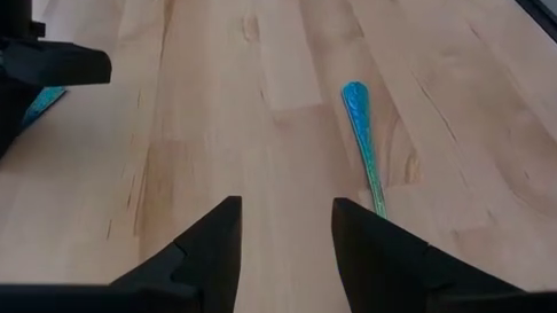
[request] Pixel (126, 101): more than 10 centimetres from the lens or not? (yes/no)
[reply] yes
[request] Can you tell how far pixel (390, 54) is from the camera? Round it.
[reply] 32 centimetres
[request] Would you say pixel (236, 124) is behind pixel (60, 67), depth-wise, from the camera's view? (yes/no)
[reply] yes
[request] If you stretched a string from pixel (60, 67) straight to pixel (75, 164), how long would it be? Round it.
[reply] 8 centimetres
